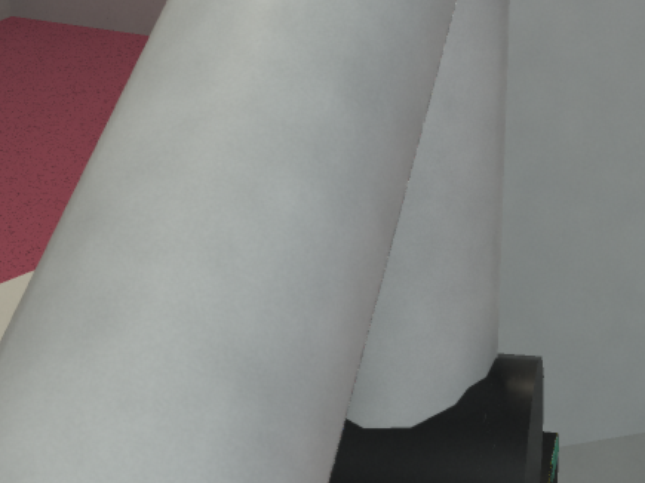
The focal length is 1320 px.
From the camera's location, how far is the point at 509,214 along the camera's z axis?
789 mm

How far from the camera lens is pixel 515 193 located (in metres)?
0.784

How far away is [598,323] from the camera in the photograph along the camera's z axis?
2.746 ft

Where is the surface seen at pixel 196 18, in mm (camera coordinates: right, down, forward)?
(-31, -55, 326)

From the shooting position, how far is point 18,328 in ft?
0.880

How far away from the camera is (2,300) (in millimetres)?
1103

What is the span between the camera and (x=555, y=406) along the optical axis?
0.858 m

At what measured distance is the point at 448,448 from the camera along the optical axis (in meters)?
0.483

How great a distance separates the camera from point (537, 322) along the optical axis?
0.827 meters

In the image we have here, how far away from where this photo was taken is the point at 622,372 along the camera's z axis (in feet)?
2.813
